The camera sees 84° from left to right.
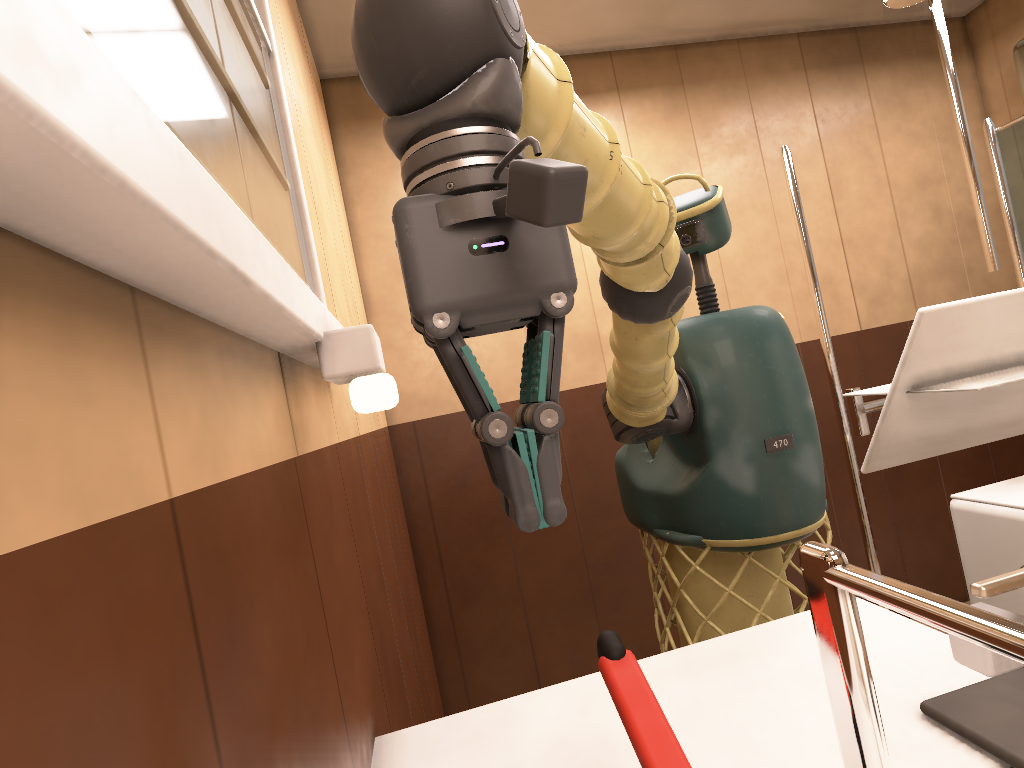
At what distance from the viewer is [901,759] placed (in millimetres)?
494

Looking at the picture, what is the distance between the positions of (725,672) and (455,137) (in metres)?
0.690

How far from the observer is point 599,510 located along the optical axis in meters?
2.274

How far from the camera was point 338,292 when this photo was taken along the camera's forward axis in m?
1.313

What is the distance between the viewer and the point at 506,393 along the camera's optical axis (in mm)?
2240

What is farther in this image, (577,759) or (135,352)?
(577,759)

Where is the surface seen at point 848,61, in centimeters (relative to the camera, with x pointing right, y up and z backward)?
(153.5, 147.1, -257.6)

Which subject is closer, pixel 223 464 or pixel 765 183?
pixel 223 464

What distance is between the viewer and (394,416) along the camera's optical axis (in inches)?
85.24

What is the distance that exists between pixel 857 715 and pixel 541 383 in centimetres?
25.4

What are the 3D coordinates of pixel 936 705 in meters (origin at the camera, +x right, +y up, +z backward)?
(0.400, -0.303, -0.532)

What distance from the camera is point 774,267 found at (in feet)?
8.067

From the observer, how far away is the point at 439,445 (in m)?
2.186

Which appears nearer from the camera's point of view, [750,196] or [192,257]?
[192,257]

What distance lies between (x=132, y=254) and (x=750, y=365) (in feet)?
3.528

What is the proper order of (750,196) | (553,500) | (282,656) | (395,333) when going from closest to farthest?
(553,500) → (282,656) → (395,333) → (750,196)

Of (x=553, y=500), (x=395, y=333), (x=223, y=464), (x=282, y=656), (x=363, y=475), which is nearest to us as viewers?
(x=553, y=500)

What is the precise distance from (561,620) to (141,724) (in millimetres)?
2182

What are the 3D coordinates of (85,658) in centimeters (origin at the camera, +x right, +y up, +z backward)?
(-14.9, -9.6, -19.8)

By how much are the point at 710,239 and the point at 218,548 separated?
3.608ft

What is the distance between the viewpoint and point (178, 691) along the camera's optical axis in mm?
255

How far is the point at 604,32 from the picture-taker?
7.400 ft

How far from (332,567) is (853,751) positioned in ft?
1.683
